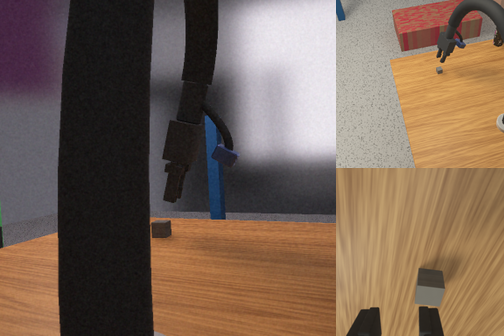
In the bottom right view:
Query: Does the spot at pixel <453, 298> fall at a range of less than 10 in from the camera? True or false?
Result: true
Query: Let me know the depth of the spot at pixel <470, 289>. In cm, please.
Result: 16.2 cm
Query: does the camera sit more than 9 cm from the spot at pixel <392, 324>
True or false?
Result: true
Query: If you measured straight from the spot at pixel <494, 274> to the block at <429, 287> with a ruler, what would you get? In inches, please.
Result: 2.9 in
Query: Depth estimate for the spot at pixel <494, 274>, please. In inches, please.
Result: 5.9 in
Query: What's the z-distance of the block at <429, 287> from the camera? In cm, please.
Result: 12.8 cm
